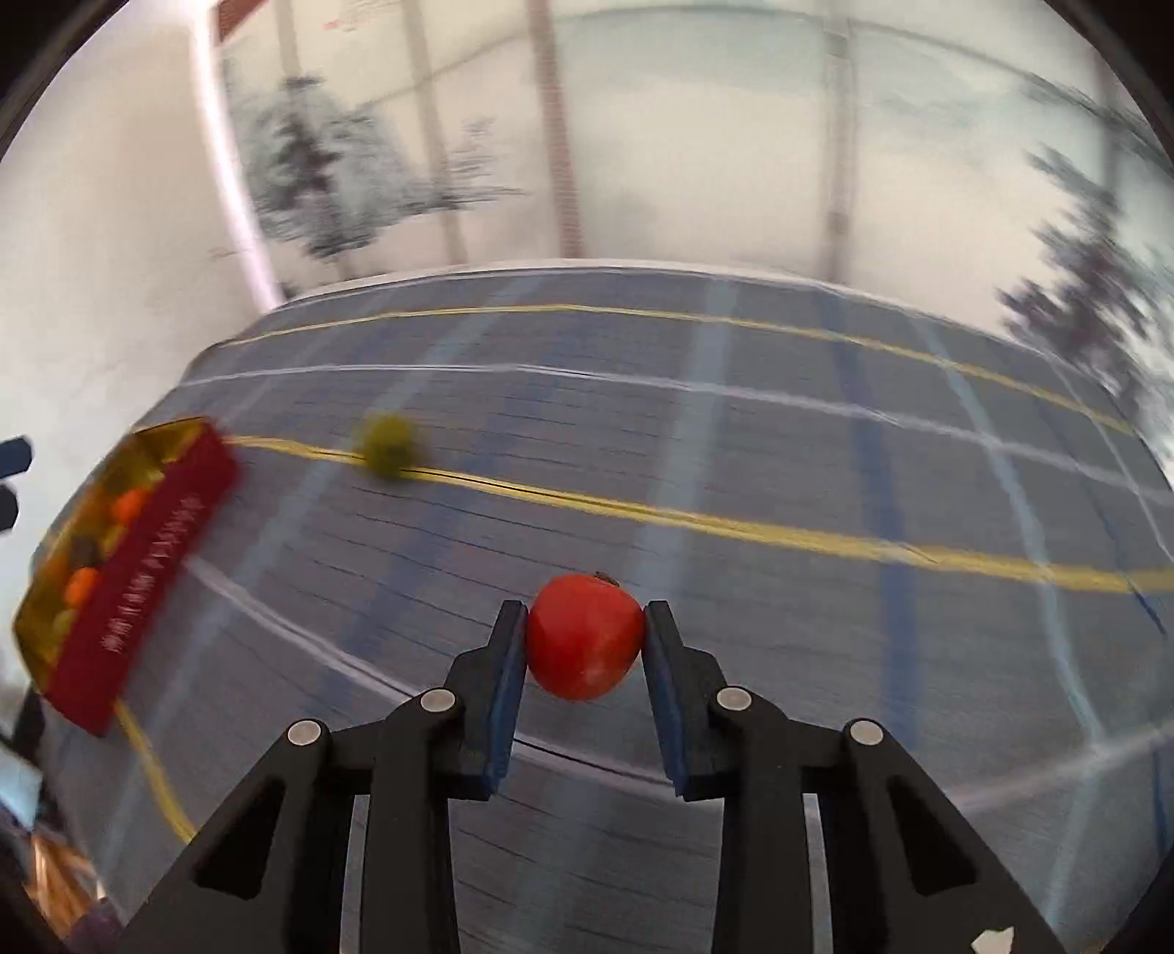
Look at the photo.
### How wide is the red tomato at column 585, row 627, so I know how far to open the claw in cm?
2.8 cm

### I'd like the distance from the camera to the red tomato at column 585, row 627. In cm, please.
10.3 cm

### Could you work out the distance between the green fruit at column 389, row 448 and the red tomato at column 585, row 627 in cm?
16.7 cm

